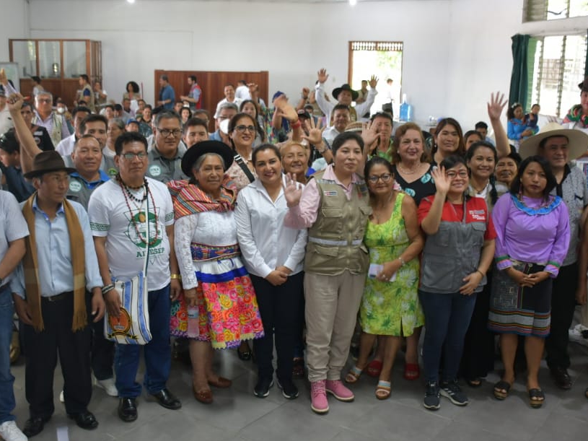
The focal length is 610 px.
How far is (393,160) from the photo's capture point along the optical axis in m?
4.05

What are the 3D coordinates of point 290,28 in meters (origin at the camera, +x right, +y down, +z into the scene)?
(-0.10, -5.11, 16.03)

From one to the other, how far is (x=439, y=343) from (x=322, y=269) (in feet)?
2.74

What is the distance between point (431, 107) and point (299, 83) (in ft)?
11.7

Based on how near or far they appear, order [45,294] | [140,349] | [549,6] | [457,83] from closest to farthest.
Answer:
[45,294]
[140,349]
[549,6]
[457,83]

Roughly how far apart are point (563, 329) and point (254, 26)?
13777mm

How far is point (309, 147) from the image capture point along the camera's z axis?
4219 mm

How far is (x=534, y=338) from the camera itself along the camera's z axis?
3.69m

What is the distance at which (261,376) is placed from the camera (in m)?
3.69

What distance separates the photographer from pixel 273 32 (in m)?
16.0

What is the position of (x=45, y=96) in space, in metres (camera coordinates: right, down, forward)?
(-2.60, -1.30, 6.30)

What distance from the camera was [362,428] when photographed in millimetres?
3363

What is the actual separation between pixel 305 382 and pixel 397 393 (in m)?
0.57

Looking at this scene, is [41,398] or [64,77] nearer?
[41,398]

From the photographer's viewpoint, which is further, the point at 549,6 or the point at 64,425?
the point at 549,6

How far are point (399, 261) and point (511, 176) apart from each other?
98 cm

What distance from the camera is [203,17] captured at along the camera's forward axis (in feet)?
52.4

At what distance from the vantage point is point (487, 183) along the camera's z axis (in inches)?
144

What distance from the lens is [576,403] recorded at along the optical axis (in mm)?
3723

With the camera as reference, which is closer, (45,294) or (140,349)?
(45,294)

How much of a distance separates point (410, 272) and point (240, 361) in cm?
138

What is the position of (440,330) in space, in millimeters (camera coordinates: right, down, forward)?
(846, 636, 3540)

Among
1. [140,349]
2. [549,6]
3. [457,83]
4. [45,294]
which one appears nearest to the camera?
[45,294]
